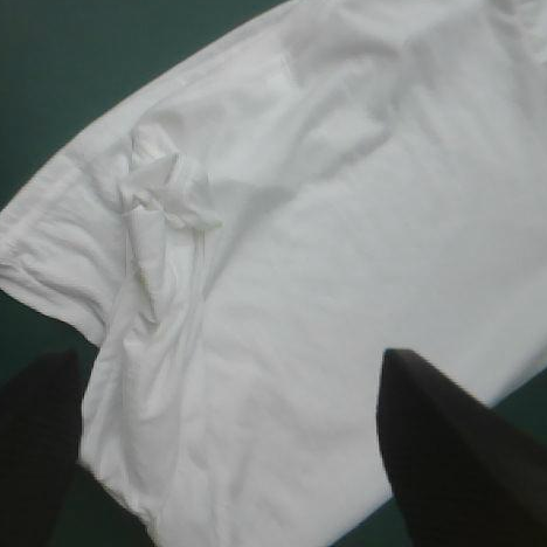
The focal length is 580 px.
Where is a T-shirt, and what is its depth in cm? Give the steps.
Location: (369, 173)
Edge pixels: (202, 50), (488, 402)
Span in the image = √((488 - 202)² + (402 - 50)²) = 454 px
True span ≈ 29.2 cm
Depth = focal length · true span / span in the image = 580 · 29.2 / 454 = 37.3 cm
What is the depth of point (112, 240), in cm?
35.8
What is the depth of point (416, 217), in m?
0.385
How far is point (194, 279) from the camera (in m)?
0.344
